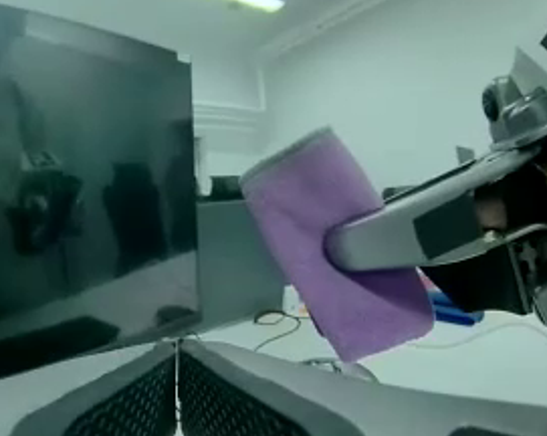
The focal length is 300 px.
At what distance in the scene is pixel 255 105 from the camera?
4.053 metres

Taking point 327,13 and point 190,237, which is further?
point 327,13

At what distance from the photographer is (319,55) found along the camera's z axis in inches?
138.15

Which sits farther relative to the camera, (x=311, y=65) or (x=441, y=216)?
(x=311, y=65)

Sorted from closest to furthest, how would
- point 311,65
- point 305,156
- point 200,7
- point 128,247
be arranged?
point 305,156
point 128,247
point 200,7
point 311,65

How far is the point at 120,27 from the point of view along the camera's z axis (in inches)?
117.53

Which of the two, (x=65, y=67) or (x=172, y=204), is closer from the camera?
(x=65, y=67)

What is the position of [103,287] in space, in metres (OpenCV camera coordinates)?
(-0.169, 0.077, 0.278)

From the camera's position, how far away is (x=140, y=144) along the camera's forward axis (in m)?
0.308

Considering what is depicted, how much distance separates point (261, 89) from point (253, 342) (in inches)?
159.08

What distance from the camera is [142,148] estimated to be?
0.310 metres

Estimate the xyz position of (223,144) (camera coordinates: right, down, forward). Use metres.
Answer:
(-0.637, -0.977, 3.944)

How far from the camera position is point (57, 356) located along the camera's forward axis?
234 millimetres

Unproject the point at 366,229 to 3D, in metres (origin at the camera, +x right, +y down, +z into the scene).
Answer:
(0.044, 0.005, 0.152)

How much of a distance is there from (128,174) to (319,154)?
0.219 m

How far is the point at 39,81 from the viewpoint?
201 millimetres

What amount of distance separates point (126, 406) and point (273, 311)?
61.8cm

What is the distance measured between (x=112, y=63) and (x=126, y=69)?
1.8 cm

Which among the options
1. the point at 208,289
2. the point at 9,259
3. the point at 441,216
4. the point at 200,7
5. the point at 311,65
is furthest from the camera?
the point at 311,65

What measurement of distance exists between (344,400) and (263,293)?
58.9 centimetres

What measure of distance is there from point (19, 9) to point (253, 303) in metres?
0.620

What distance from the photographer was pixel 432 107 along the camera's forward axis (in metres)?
2.909

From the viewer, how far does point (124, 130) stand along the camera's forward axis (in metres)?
0.288
